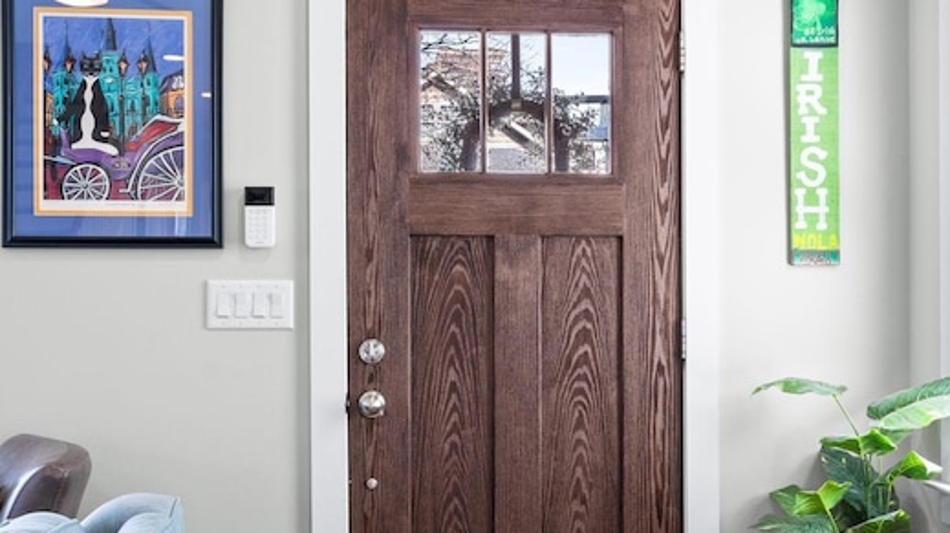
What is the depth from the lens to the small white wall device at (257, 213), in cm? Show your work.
Edge pixels: (259, 186), (259, 249)
True size across the view ~ 16.5 cm
Size in pixels = 249 - 186 = 63 px
Focal length ~ 1310 px
Distance from the camera = focal length * true size / size in pixels = 1310 * 16.5 / 63 = 343.1 cm
